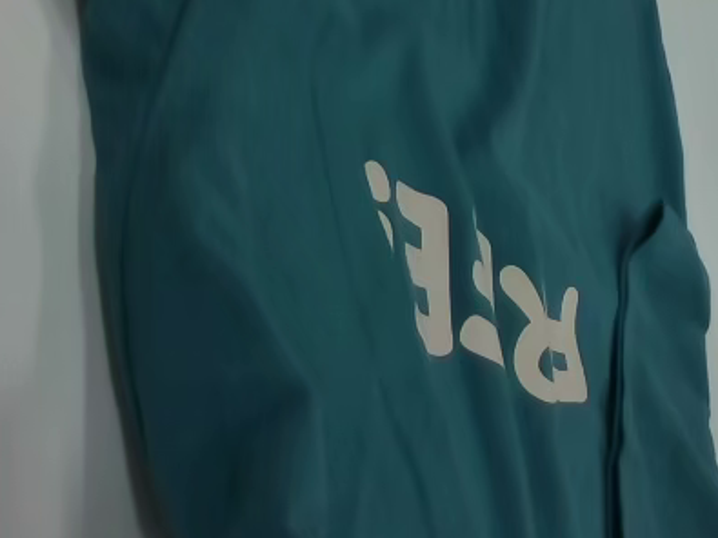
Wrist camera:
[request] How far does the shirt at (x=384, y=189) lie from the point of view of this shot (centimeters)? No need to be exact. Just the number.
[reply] 35
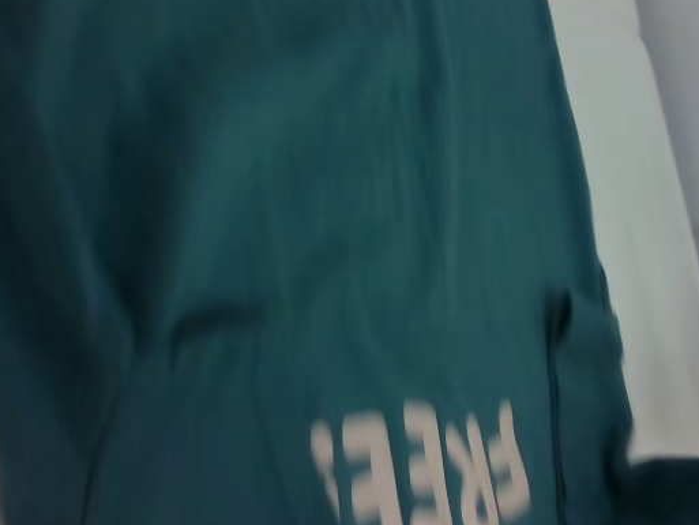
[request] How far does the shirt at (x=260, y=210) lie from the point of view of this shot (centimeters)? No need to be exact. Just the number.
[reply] 30
